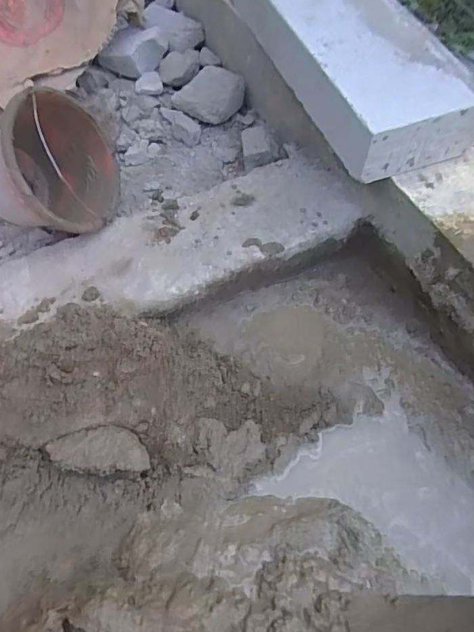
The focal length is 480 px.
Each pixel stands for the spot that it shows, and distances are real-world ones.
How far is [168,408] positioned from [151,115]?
76.0 cm

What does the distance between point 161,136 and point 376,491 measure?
851 mm

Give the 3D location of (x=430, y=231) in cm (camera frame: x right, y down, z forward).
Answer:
(29.4, -13.0, 75.6)

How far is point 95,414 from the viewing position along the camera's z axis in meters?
0.75

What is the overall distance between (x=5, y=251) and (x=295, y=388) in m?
0.60

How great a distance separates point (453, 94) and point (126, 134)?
2.273 feet

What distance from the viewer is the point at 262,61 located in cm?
109.8

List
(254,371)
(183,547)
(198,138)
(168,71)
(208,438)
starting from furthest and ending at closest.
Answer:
(168,71) → (198,138) → (254,371) → (208,438) → (183,547)

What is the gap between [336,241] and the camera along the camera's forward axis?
90.1cm

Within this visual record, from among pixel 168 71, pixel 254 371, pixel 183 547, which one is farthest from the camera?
pixel 168 71

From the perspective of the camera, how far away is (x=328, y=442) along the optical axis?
2.518ft

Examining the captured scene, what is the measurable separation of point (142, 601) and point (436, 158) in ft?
2.56

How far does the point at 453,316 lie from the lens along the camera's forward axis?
77.2 cm

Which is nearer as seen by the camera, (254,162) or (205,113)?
(254,162)

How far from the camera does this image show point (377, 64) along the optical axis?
786 millimetres

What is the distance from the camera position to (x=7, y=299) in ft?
2.64

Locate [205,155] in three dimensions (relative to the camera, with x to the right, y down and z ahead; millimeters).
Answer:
(-71, -356, 1064)

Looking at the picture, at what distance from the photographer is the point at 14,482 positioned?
29.19 inches

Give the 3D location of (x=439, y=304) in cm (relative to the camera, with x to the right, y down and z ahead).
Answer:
(32.1, -1.9, 78.9)

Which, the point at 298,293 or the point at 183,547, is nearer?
the point at 183,547

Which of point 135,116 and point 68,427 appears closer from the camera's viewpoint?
point 68,427

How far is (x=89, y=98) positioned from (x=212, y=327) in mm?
690

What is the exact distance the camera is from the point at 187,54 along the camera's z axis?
1274mm
